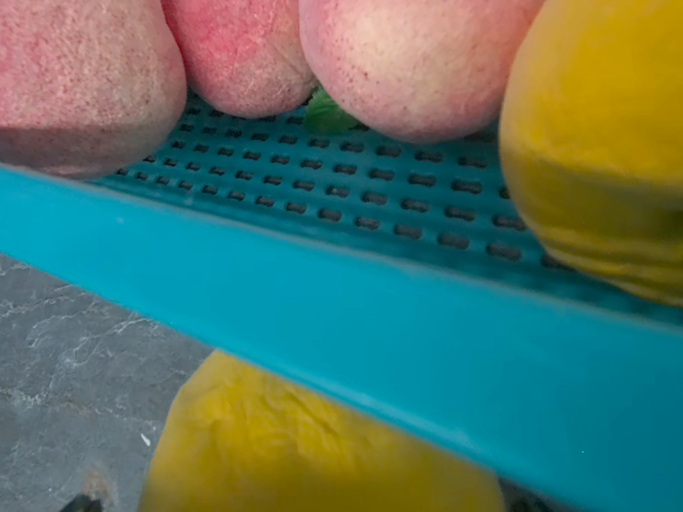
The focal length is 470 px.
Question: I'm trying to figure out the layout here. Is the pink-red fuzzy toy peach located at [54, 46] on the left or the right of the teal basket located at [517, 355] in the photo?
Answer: Left.

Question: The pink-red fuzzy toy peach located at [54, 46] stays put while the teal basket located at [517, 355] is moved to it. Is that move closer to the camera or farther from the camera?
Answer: Farther.

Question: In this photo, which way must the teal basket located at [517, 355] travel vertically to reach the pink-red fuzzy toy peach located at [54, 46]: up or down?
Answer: Up.

